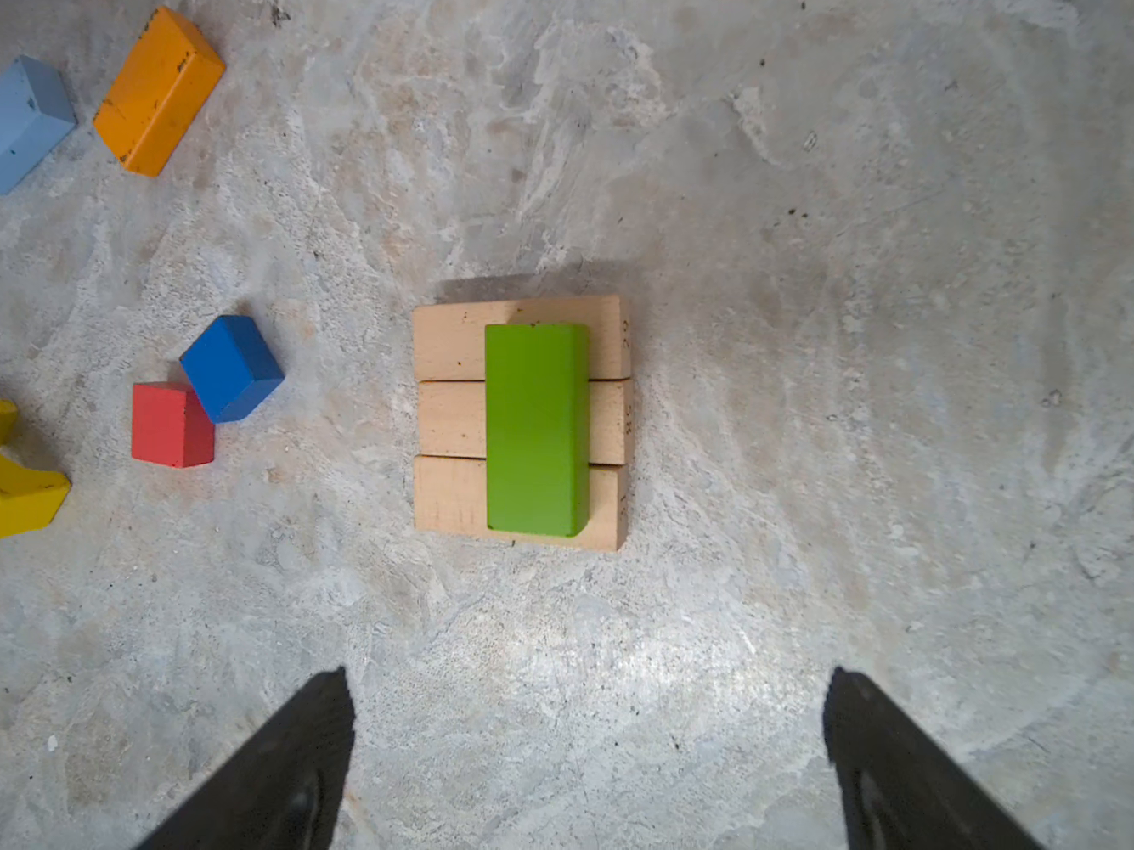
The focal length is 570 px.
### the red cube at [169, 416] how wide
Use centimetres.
3.3

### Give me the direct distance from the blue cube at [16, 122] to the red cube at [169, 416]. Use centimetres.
14.9

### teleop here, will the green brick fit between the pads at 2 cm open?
No

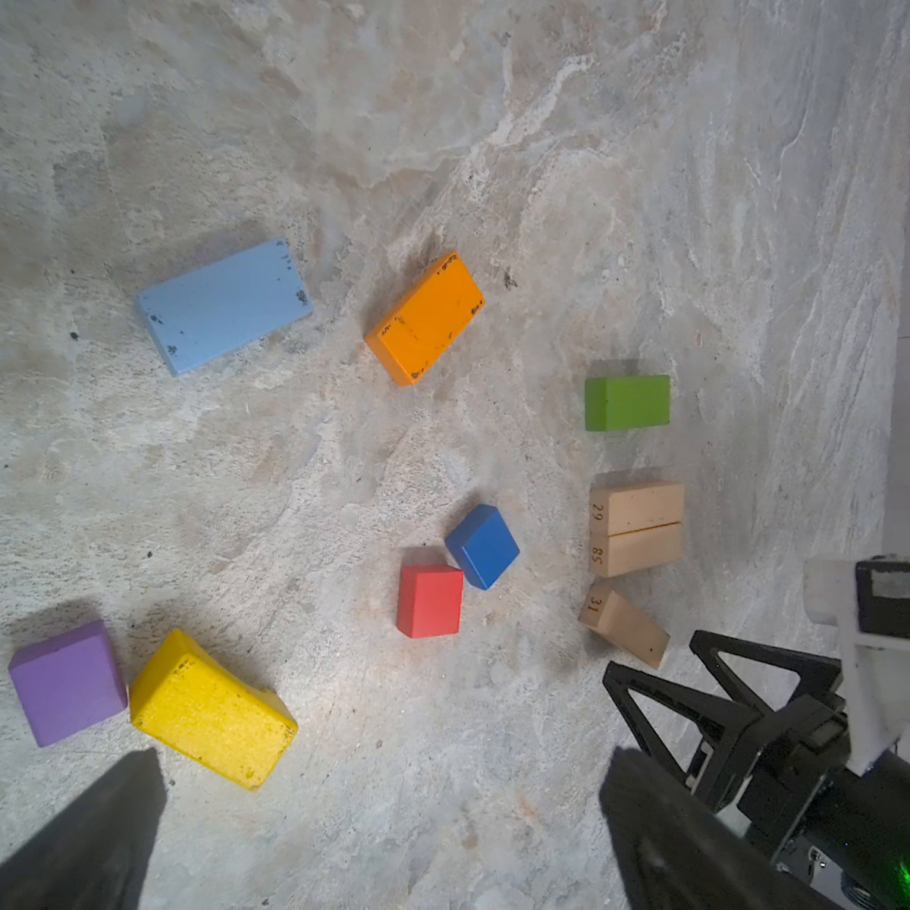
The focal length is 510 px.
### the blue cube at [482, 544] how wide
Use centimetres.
3.5

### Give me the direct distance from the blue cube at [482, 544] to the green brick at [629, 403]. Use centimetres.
13.2

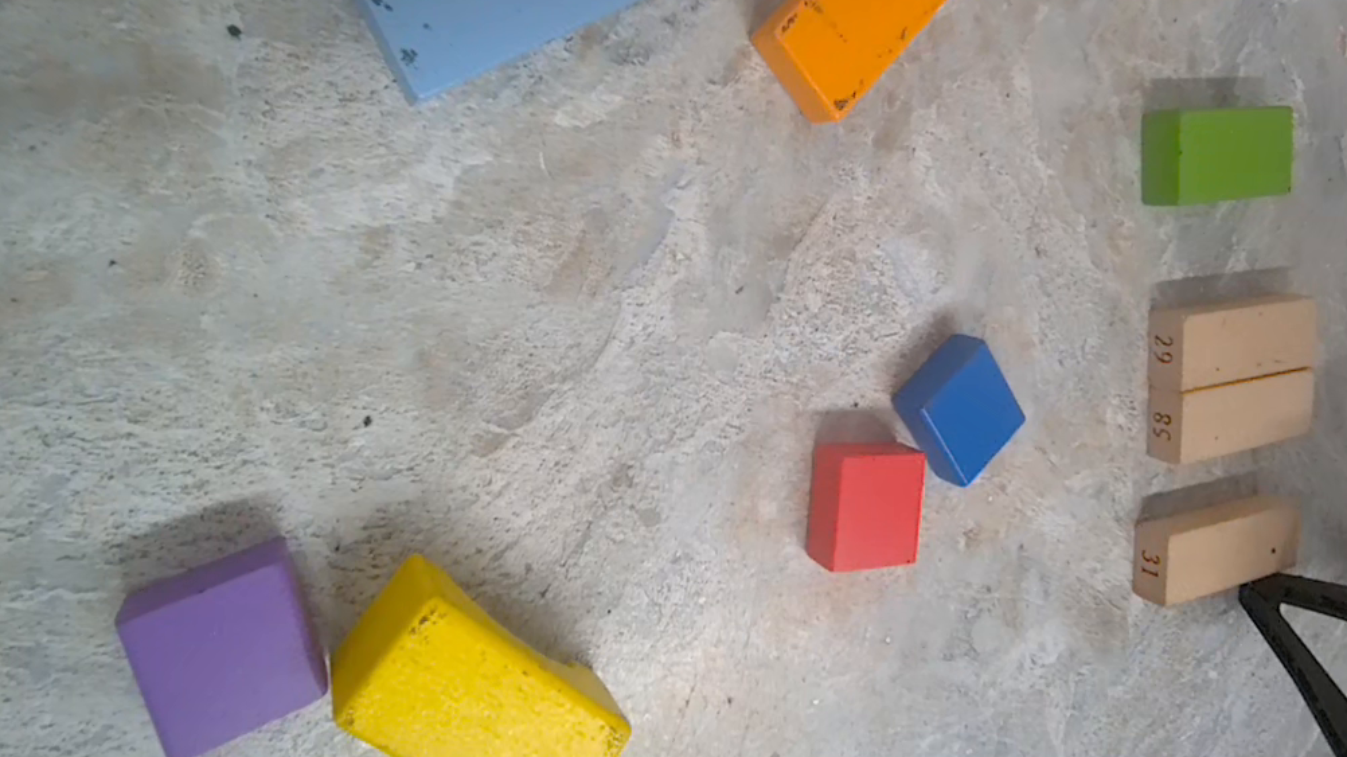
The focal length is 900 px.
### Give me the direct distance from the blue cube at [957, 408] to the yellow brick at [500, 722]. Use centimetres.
14.2

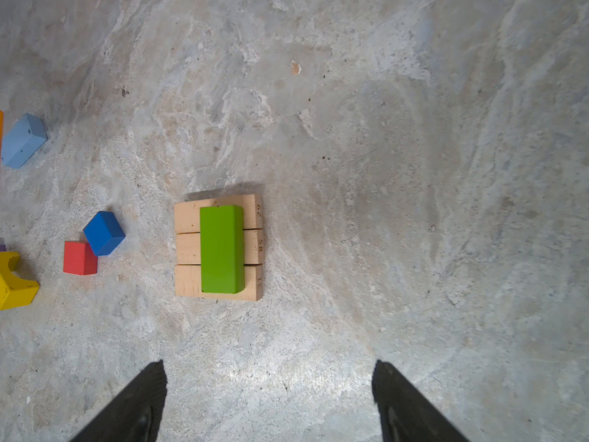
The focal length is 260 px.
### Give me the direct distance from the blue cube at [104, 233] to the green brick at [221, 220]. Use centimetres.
13.6

